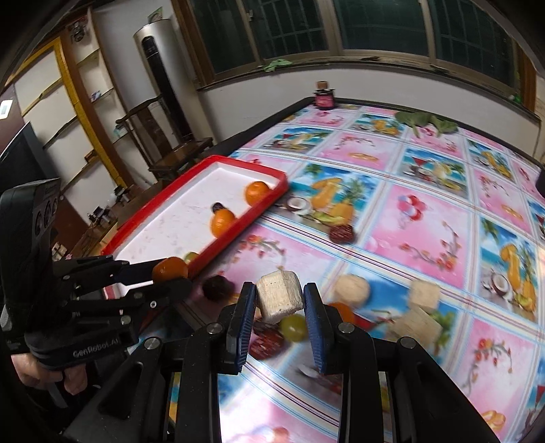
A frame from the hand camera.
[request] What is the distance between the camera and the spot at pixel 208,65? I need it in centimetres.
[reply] Maybe 155 cm.
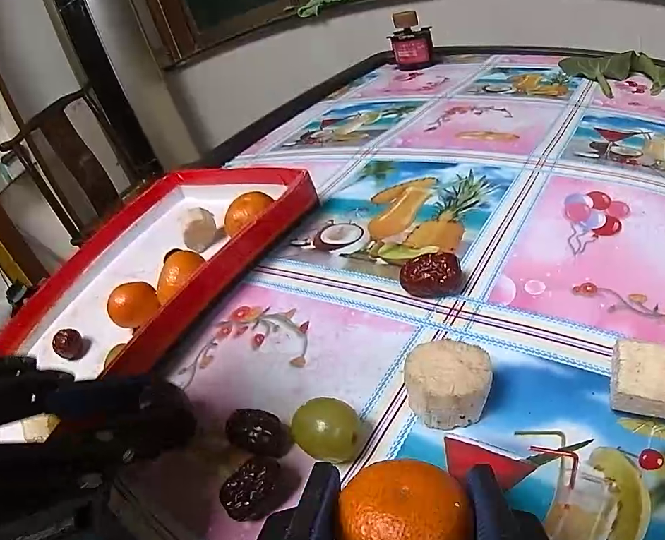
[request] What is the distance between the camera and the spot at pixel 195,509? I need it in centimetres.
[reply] Maybe 15 cm.
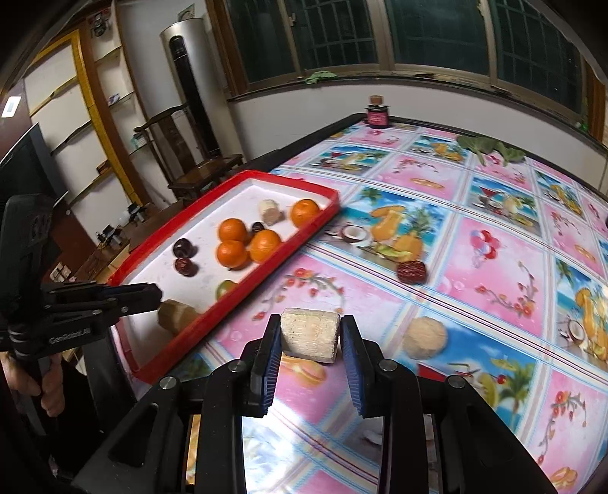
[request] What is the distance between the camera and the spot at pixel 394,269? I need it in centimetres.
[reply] Maybe 21 cm.
